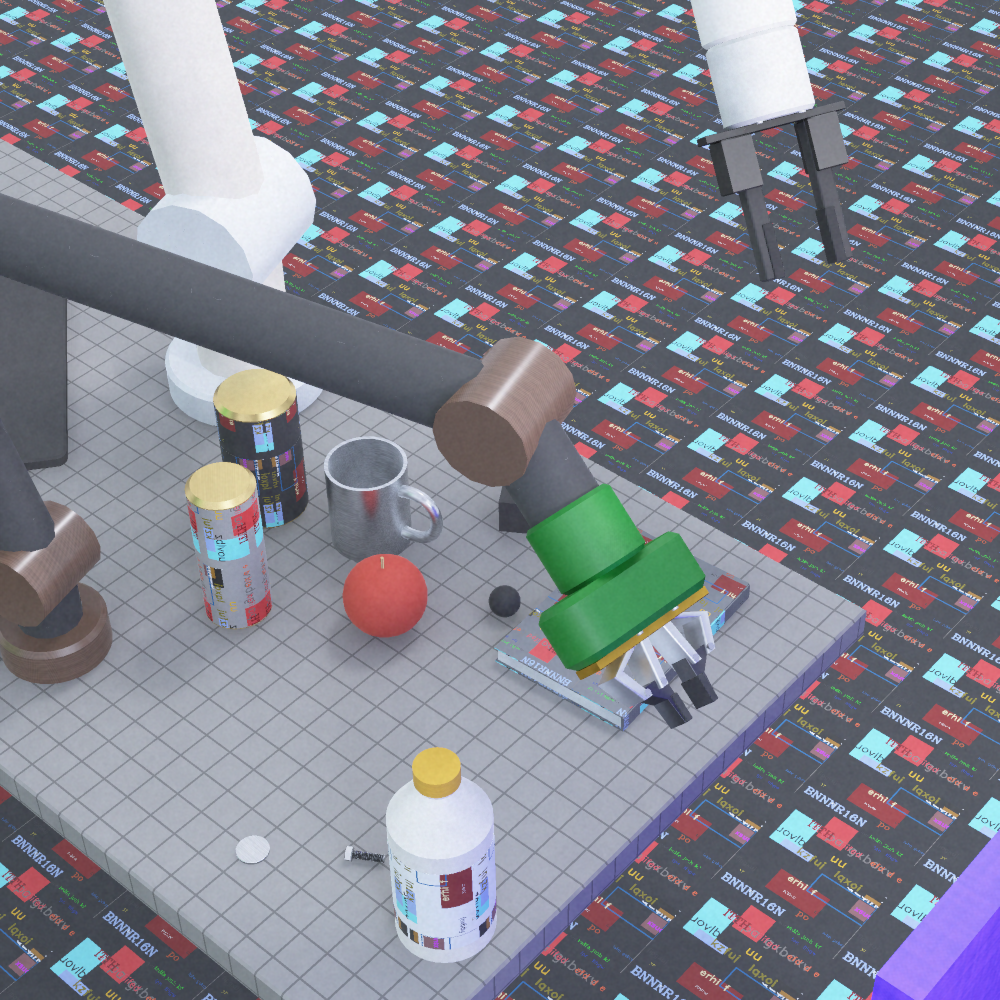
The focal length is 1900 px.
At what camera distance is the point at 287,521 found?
1567 mm

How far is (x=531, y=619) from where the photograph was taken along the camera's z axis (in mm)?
1466

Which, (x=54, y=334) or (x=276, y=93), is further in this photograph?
(x=276, y=93)

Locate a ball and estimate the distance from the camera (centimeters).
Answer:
(504,601), 147.2 centimeters

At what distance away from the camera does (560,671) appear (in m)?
1.425

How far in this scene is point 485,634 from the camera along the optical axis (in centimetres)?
147.6

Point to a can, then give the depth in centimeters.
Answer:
(229, 544), 141.9 centimeters

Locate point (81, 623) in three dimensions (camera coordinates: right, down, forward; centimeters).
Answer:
(-31.8, 9.4, 144.4)

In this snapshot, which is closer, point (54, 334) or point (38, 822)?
point (54, 334)

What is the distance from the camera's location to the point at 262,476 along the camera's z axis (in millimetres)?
1527

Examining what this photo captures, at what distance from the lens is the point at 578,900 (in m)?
1.301

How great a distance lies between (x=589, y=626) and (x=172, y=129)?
0.611 meters

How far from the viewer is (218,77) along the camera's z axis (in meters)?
1.494

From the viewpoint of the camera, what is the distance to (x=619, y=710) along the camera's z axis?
139.5 centimetres

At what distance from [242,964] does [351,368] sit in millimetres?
407

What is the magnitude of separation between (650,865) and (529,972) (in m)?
0.190

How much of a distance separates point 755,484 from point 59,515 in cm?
131.1

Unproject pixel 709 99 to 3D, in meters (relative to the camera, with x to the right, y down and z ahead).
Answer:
(0.361, -0.690, 3.276)

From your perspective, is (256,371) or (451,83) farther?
(451,83)
